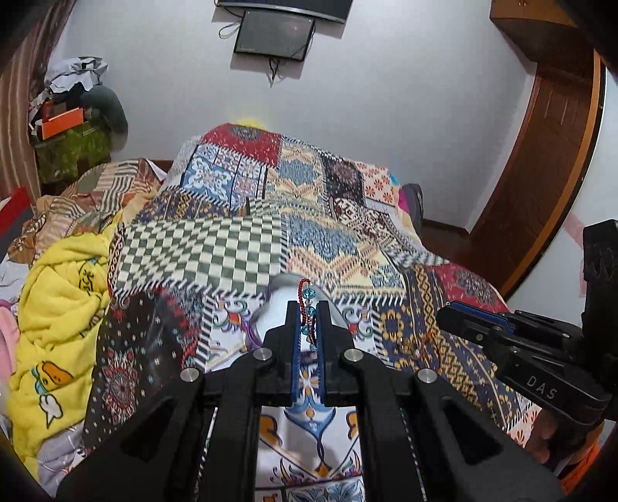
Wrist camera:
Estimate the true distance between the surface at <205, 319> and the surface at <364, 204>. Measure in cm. 60.5 cm
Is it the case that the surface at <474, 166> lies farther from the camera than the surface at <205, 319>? yep
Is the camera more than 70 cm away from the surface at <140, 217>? nope
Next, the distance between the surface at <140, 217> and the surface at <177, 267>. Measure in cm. 27.9 cm
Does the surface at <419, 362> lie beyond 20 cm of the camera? yep
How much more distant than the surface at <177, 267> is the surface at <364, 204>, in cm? 46.6 cm
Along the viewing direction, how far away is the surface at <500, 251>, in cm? 154.2 cm
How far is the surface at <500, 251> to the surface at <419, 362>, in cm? 196.9 cm
